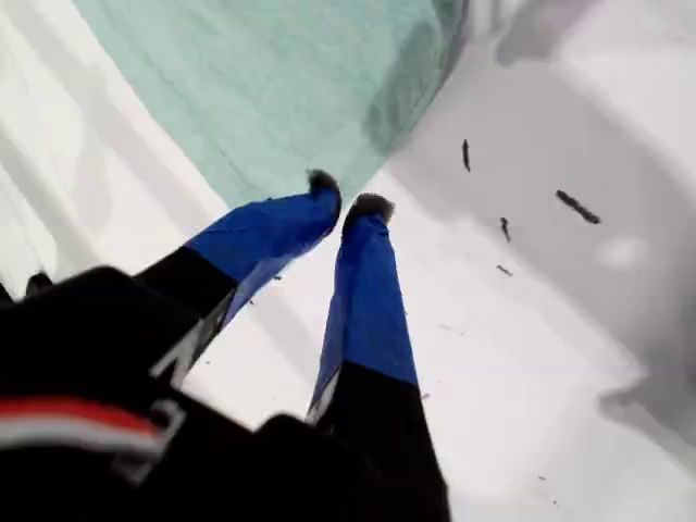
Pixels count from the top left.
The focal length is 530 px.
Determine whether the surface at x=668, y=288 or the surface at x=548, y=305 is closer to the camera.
the surface at x=668, y=288

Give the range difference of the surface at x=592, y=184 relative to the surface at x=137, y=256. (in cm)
-21.6cm

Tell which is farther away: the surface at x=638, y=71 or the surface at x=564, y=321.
the surface at x=564, y=321

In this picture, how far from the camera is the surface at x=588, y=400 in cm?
22.7cm

